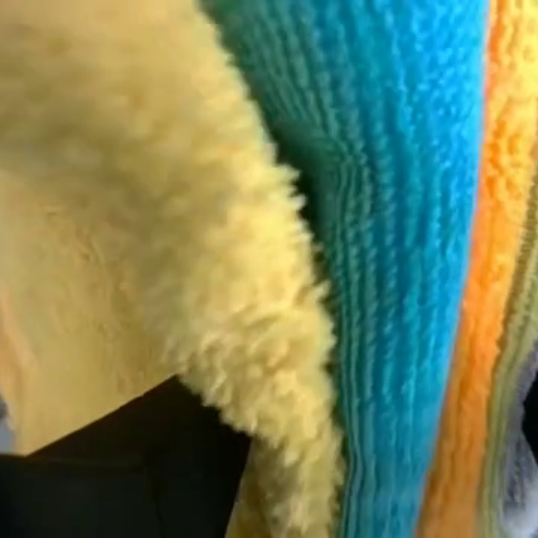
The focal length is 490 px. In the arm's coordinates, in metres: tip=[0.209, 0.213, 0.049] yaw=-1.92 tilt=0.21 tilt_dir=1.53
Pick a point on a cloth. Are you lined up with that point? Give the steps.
Cloth: pixel (459, 484)
Where the gripper would land: (389, 353)
Gap right in the picture ~ 0.015 m
Gap up in the picture ~ -0.004 m
Picture right, in the arm's axes = (cos(yaw), sin(yaw)) = (cos(-1.92), sin(-1.92)) = (-0.342, -0.940)
Picture up, in the arm's axes = (-sin(yaw), cos(yaw)) = (0.940, -0.342)
Move = gap right * picture right + gap up * picture up = 0.015 * (-0.342, -0.940) + (-0.004) * (0.940, -0.342) = (-0.009, -0.013) m
New position = tip + move = (0.209, 0.213) + (-0.009, -0.013) = (0.200, 0.200) m
Distance to move = sqrt((-0.009)**2 + (-0.013)**2) = 0.016 m
Lined up (within 0.02 m)? 0.016 < 0.02, so yes
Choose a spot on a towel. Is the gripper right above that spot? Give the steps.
Towel: pixel (157, 286)
Where the gripper would land: (389, 353)
Gap right in the picture ~ -0.029 m
Gap up in the picture ~ 0.033 m
Picture right, in the arm's axes = (cos(yaw), sin(yaw)) = (cos(-1.92), sin(-1.92)) = (-0.342, -0.940)
Picture up, in the arm's axes = (-sin(yaw), cos(yaw)) = (0.940, -0.342)
Move = gap right * picture right + gap up * picture up = -0.029 * (-0.342, -0.940) + 0.033 * (0.940, -0.342) = (0.041, 0.016) m
New position = tip + move = (0.209, 0.213) + (0.041, 0.016) = (0.250, 0.229) m
Distance to move = sqrt(0.041**2 + 0.016**2) = 0.044 m
Lined up (within 0.02 m)? 0.044 >= 0.02, so no
